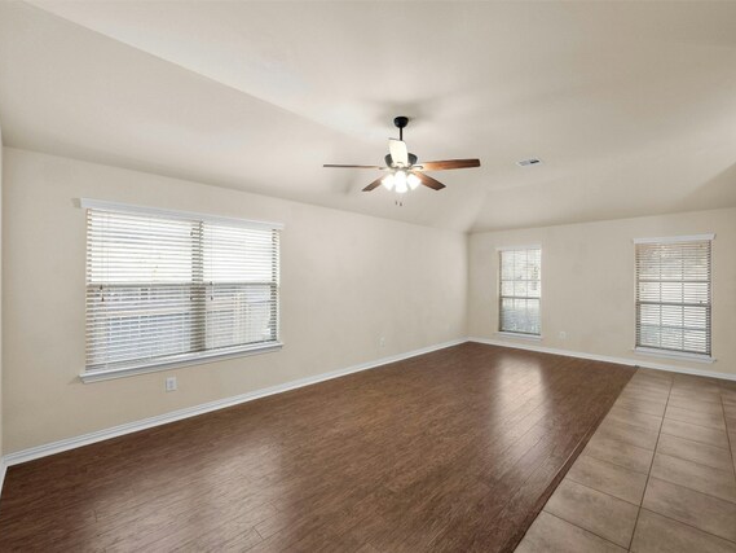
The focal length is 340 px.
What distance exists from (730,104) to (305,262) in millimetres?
4559

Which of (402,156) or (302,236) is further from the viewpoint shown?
(302,236)

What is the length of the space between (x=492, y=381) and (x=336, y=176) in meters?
3.47

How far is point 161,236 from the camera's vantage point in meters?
3.51

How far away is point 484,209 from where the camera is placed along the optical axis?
20.5ft

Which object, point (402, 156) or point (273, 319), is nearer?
point (402, 156)

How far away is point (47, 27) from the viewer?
2017 mm

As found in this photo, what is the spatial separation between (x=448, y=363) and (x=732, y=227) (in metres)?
4.53

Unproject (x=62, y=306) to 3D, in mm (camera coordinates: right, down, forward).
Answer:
(-2595, 255, 3022)

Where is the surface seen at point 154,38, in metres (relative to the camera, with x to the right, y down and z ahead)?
(-1.31, -1.47, 2.15)

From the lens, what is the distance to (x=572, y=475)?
2391mm

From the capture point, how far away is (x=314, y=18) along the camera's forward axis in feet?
6.31

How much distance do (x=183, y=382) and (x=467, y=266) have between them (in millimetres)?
5831

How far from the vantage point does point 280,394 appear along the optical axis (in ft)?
14.0

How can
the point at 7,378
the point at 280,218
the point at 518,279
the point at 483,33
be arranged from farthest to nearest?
the point at 518,279 > the point at 280,218 > the point at 7,378 > the point at 483,33

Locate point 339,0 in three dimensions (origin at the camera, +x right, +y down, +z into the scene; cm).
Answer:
(-14, -146, 179)

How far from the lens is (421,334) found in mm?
6303

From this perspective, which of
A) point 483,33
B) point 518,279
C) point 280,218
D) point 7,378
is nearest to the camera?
point 483,33

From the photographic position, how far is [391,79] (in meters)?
2.45

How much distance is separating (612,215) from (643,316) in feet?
5.72

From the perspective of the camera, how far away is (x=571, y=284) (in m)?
5.96

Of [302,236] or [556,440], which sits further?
[302,236]

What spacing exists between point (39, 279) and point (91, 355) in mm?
759
